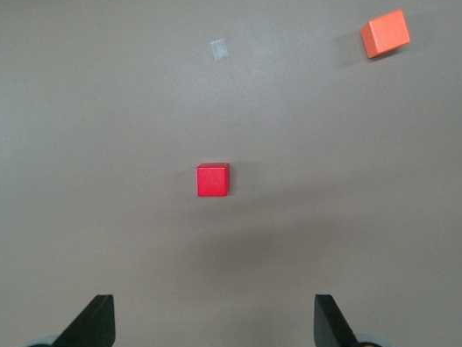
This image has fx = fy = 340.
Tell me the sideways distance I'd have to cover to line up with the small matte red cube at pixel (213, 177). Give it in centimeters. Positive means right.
-2.8
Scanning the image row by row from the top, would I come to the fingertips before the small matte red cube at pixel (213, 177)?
no
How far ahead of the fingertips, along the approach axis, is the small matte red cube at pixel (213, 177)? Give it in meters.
0.381
